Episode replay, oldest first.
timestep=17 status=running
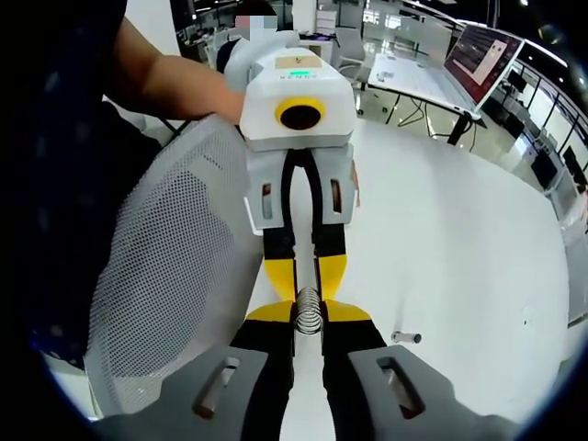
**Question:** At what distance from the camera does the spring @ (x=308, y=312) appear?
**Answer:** 0.10 m

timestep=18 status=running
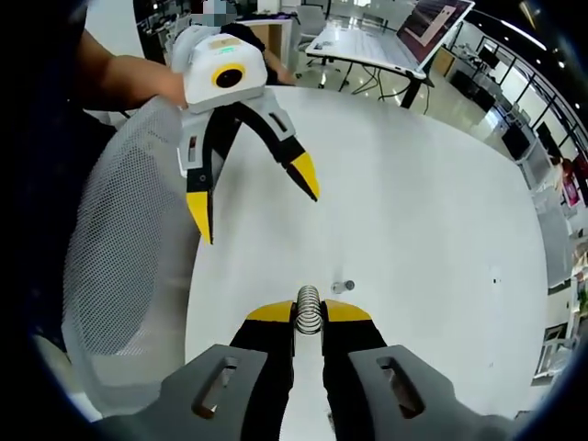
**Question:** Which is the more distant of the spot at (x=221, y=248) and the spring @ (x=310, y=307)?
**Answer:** the spot at (x=221, y=248)

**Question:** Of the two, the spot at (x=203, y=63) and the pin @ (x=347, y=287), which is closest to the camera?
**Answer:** the spot at (x=203, y=63)

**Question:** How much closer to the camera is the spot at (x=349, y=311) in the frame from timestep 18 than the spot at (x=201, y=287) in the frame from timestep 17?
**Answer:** 0.14 m

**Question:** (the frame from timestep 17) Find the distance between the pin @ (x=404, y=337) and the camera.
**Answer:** 0.17 m

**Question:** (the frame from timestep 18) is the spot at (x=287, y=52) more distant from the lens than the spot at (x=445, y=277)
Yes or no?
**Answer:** yes

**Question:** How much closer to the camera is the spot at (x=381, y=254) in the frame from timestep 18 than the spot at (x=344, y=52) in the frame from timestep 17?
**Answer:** 1.23 m

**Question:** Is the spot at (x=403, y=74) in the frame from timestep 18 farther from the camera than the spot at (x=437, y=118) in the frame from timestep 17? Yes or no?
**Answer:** no

